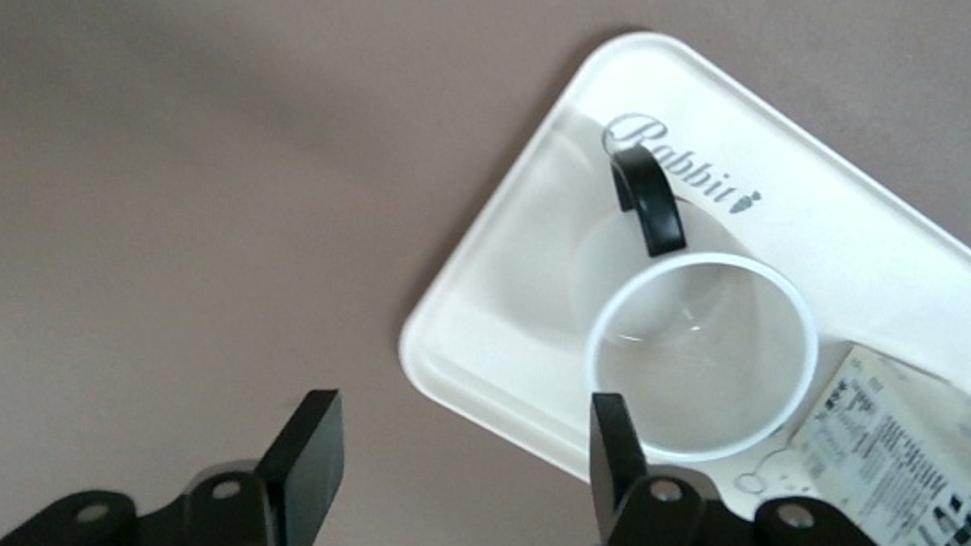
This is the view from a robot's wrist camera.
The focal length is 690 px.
How far forward until the jaws are level with the cup seen at (706, 360)?
Answer:
175 millimeters
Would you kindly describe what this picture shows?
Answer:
A black two-fingered gripper is above a brownish-grey surface, beside a white tray holding a white mug with a black handle and a pale box with printed text.
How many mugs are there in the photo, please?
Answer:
Just one.
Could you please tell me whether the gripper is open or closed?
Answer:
It is open.
